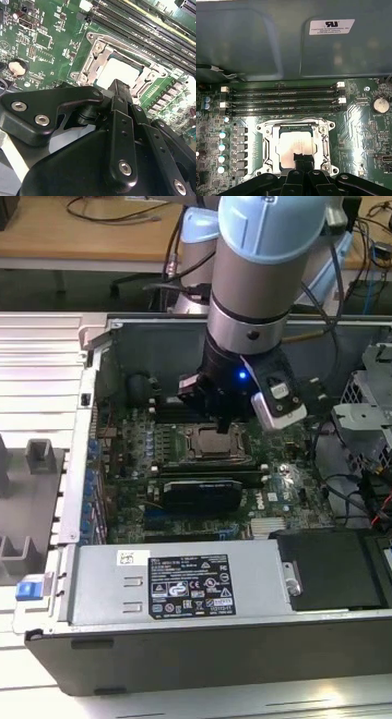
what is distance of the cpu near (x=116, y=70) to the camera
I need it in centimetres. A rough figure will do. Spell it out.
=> Nineteen centimetres.
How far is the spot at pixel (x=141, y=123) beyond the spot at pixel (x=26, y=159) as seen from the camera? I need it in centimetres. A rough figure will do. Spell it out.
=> Four centimetres.
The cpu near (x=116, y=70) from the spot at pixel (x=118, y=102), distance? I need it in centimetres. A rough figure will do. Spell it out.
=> Eight centimetres.
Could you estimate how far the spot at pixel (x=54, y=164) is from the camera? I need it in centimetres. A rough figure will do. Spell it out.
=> Six centimetres.
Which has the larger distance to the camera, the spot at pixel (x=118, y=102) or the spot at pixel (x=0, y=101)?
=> The spot at pixel (x=118, y=102).
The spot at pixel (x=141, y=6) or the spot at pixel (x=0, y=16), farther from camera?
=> The spot at pixel (x=0, y=16).
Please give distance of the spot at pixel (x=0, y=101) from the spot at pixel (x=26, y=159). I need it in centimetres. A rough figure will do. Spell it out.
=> Three centimetres.
